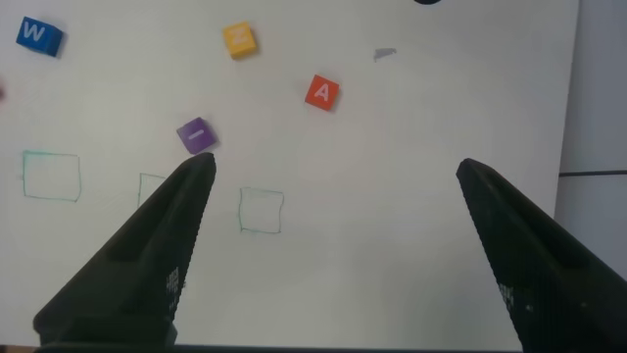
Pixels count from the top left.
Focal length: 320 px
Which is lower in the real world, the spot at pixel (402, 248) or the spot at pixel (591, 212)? spot at pixel (402, 248)
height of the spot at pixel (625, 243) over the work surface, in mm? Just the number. 63
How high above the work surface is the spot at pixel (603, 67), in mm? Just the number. 31
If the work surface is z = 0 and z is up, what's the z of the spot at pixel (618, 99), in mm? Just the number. 48
